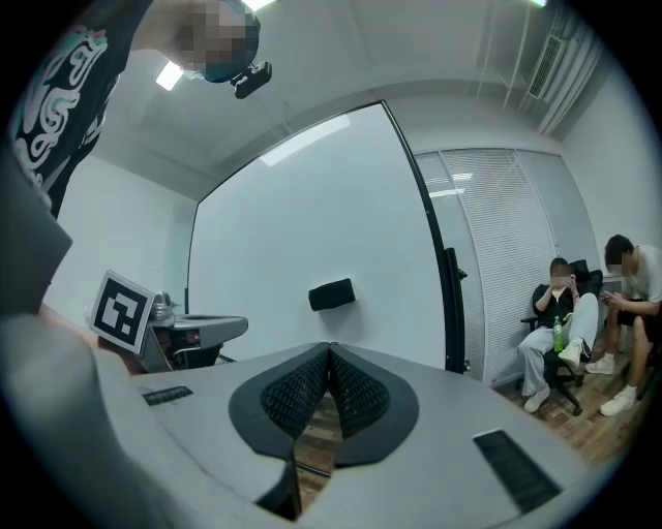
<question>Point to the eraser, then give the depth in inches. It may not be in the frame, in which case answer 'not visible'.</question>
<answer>(332, 296), 13.1 in</answer>
